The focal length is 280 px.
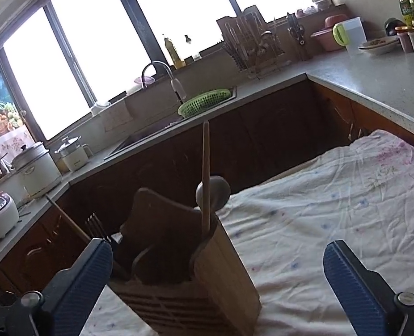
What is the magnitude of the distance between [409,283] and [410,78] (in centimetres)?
53.3

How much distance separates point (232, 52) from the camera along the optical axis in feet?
4.60

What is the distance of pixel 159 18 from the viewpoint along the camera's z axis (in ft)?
5.49

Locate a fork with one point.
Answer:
(96, 226)

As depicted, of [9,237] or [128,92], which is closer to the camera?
[9,237]

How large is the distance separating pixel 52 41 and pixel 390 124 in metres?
2.26

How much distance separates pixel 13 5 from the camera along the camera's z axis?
4.873 ft

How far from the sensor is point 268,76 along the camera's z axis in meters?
1.34

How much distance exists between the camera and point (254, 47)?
1.38 meters

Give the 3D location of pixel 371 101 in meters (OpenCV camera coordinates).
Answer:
(0.357, -0.145, 0.508)

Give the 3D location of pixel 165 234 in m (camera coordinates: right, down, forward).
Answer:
(-0.043, 0.068, 0.276)

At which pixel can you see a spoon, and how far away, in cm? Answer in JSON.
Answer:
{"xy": [214, 190], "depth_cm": 25.1}

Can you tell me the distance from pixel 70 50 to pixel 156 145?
1.26 m

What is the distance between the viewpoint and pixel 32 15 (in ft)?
5.46

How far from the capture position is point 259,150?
123.1 cm

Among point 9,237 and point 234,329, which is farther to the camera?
point 9,237

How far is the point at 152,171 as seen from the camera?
1.33 meters

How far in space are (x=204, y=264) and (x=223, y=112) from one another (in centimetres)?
101.3

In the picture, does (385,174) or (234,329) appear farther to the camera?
(385,174)
